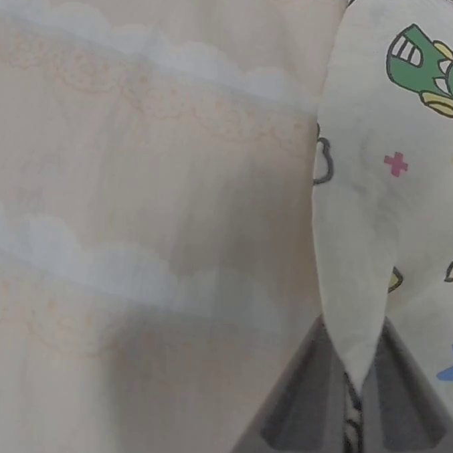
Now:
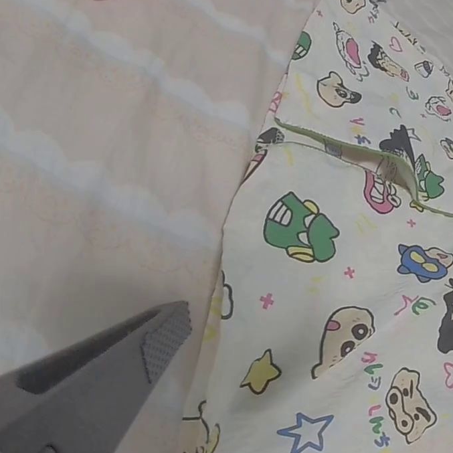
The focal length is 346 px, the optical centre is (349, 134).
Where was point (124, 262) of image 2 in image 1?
[180, 131]
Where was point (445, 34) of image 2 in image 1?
out of view
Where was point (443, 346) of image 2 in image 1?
out of view
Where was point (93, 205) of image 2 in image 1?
[140, 68]
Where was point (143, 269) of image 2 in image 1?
[206, 138]
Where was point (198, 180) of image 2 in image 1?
[275, 35]
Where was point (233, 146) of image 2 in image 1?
out of view
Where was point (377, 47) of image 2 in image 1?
out of view
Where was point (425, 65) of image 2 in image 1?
out of view
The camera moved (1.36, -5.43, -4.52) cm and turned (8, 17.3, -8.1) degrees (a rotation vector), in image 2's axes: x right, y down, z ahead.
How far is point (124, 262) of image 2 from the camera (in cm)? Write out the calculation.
Same point in image 1: (180, 131)
Lens distortion: too large to triangulate
Estimated depth ~ 13.2 cm
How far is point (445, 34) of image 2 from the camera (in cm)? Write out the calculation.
Same point in image 1: out of view, so can't triangulate
Estimated depth ~ 60.3 cm
